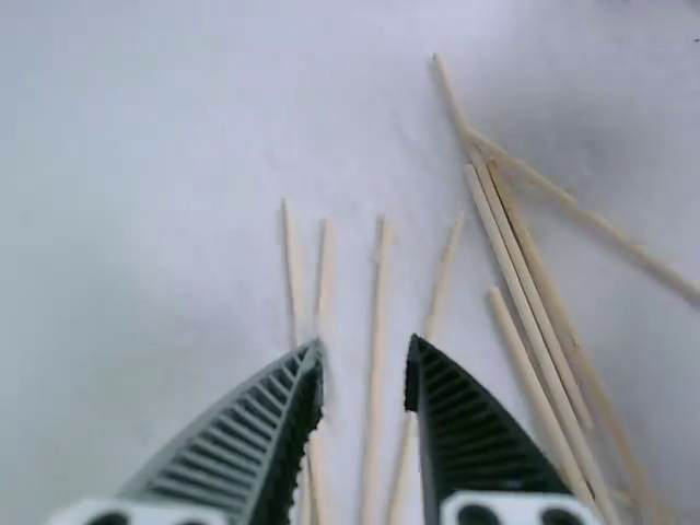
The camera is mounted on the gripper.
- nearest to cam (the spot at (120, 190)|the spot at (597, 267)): The spot at (597, 267).
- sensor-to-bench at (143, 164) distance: 9.9 in.
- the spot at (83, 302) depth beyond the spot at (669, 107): 1.7 in.
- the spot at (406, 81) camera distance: 9.1 in.
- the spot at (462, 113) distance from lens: 8.9 in.
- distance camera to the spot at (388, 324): 8.9 in.
